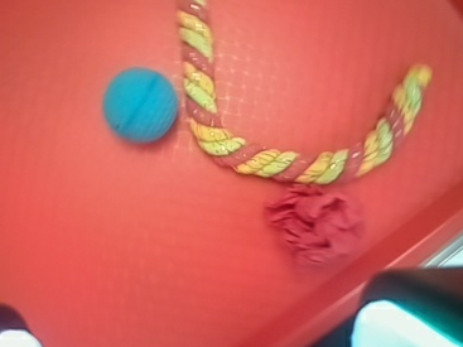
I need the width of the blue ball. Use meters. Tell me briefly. Probably around 0.038 metres.
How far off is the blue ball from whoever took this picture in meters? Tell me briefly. 0.209 metres, roughly.
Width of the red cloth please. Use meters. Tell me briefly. It measures about 0.039 metres.
